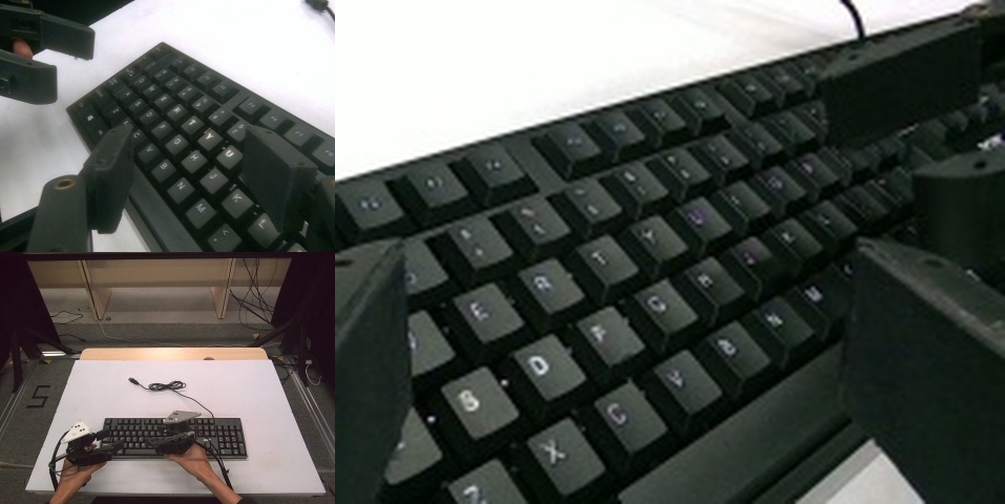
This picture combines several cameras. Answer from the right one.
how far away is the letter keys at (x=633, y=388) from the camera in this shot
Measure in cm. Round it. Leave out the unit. 17
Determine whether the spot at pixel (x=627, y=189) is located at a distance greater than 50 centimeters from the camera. No
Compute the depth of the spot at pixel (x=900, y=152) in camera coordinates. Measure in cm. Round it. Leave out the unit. 28
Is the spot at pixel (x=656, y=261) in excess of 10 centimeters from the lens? Yes
